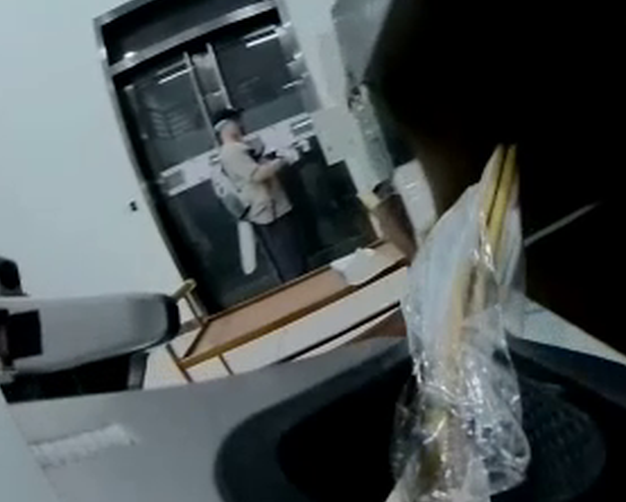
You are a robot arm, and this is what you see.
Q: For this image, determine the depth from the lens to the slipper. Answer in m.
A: I can't find the slipper in this picture.
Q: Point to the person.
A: (x=251, y=188)
